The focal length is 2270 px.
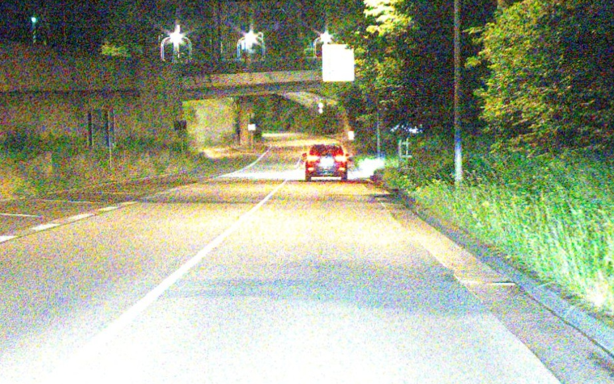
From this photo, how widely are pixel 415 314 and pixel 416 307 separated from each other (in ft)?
3.45

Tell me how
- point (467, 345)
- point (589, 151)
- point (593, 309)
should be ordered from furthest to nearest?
point (589, 151) → point (593, 309) → point (467, 345)

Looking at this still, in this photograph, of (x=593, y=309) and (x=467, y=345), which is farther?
(x=593, y=309)

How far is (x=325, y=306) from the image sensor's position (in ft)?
71.0

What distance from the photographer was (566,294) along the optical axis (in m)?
21.3

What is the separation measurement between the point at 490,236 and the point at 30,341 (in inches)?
657

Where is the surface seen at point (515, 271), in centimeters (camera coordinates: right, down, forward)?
(249, 95, 2710)

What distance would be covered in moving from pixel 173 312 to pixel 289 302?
1641mm

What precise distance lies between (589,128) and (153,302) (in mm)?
14374

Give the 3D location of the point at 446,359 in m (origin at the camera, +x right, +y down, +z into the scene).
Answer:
(1.01, 1.21, 16.38)

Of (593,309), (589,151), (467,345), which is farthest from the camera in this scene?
(589,151)

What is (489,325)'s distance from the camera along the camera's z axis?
1950cm

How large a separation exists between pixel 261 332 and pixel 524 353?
2529 millimetres

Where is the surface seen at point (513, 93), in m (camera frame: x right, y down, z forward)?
(4.11, -1.93, 44.93)

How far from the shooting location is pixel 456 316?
2039cm

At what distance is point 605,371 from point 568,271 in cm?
693

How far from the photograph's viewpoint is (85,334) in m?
18.2

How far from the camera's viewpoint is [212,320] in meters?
19.8

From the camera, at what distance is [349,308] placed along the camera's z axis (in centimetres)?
2118

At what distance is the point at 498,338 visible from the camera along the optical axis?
1821 cm

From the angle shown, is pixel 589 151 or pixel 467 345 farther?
pixel 589 151

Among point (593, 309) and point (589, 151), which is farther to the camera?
point (589, 151)

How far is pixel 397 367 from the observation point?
15.7 metres
